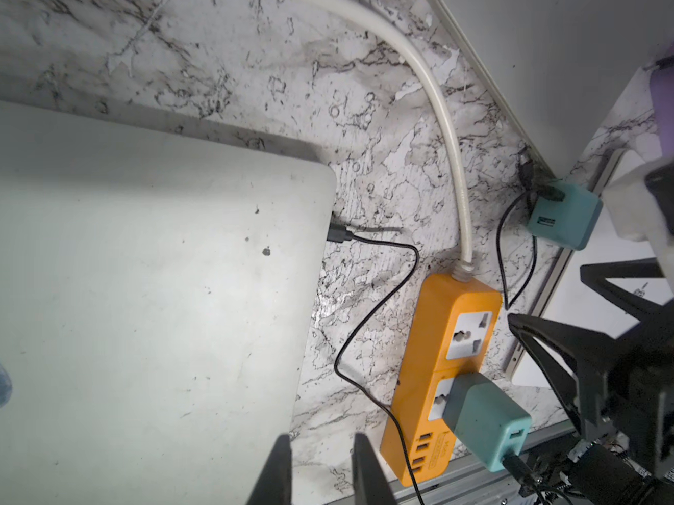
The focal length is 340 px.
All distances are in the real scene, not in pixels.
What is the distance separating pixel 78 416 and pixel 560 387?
26.5 cm

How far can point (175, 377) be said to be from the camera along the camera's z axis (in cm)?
16.7

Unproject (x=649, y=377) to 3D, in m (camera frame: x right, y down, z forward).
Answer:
(0.139, 0.053, 0.162)

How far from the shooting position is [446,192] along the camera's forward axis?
0.23 meters

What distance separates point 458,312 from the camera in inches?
9.00

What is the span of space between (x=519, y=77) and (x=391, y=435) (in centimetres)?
25.1

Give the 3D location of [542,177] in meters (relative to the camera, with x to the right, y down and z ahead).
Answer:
(0.150, -0.052, 0.265)

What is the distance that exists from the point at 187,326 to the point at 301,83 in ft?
0.41

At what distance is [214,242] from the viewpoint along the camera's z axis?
0.512 feet

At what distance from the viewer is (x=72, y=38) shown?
0.12 m

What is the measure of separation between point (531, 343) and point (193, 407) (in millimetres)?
215

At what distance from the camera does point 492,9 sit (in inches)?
7.42

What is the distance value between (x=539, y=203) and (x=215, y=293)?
240 millimetres

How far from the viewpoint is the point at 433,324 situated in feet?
0.78

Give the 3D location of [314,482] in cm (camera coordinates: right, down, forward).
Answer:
(-1.9, 17.1, 26.8)

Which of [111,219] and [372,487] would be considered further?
[111,219]

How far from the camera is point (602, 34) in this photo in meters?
0.23

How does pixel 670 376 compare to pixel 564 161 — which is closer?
pixel 670 376

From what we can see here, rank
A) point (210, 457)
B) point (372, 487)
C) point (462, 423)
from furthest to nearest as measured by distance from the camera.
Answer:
point (462, 423), point (210, 457), point (372, 487)

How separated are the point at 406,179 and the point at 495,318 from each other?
116 mm

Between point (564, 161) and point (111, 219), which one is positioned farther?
point (564, 161)

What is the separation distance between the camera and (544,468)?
43.4cm

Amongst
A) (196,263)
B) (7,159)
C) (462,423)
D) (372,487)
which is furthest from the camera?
(462,423)
